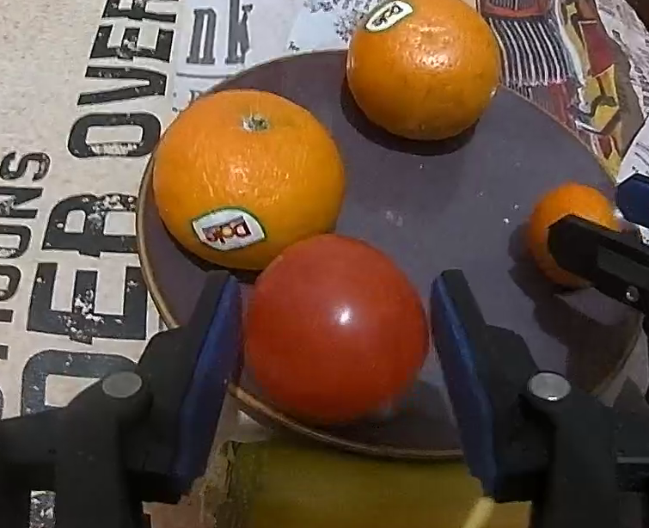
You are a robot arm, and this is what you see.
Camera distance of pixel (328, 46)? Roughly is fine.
Approximately 26 centimetres.

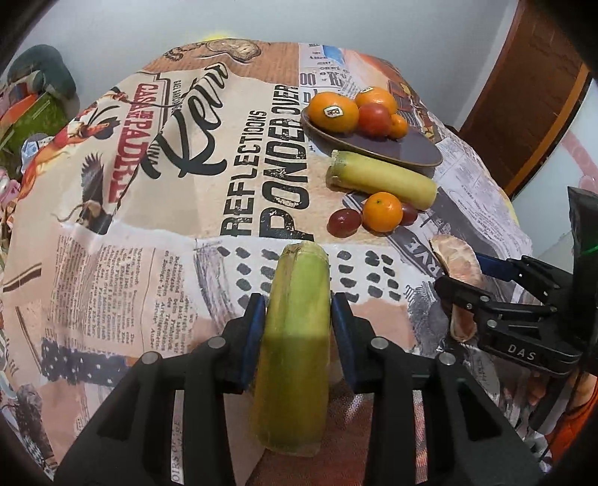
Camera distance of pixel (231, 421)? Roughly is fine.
Approximately 9 centimetres.

